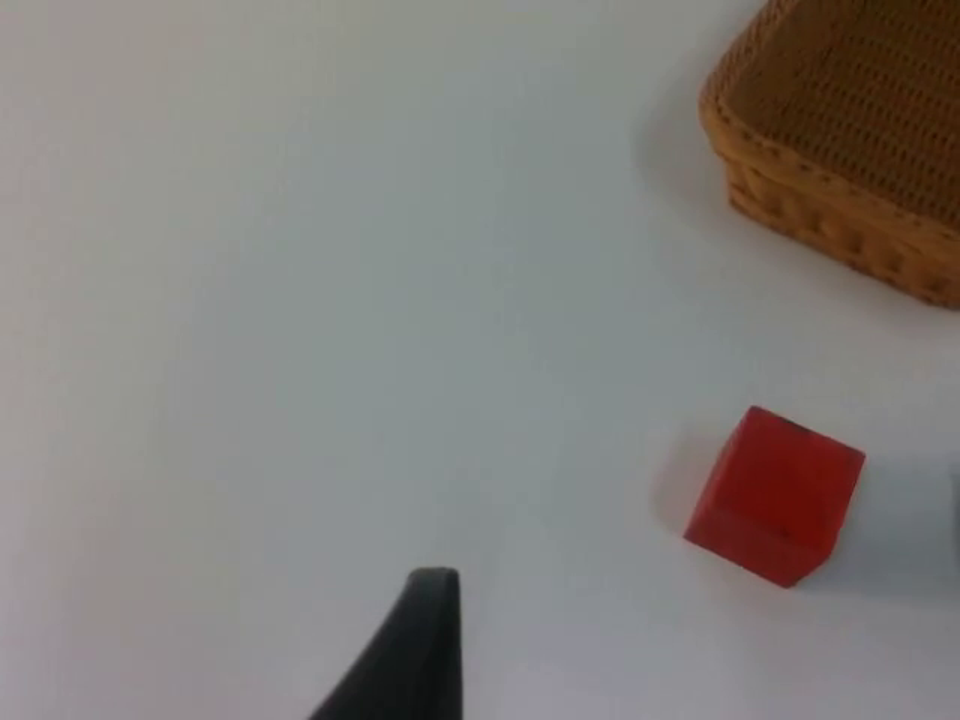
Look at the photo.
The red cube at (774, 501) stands 5 cm high.
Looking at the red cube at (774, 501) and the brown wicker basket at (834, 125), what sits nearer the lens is the red cube.
